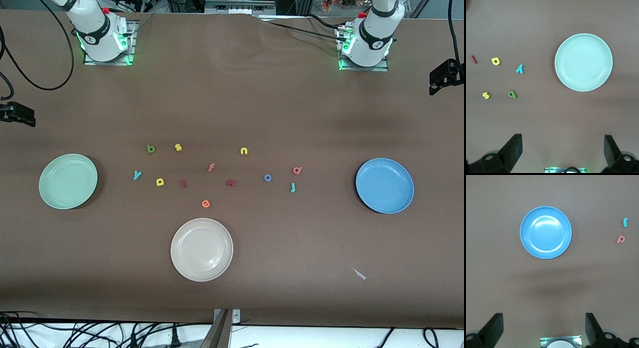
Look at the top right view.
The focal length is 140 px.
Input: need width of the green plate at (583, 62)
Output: 7.8in
